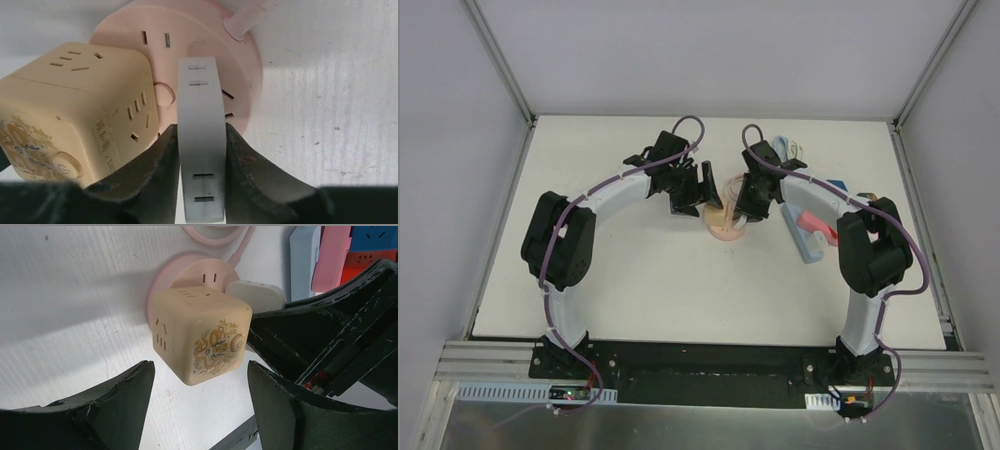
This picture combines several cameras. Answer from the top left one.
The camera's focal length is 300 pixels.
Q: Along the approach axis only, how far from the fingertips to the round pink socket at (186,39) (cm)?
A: 2.4 cm or so.
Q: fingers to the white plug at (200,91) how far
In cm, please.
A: I estimate 3.9 cm.
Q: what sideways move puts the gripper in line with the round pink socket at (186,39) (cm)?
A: Maybe 0.8 cm left.
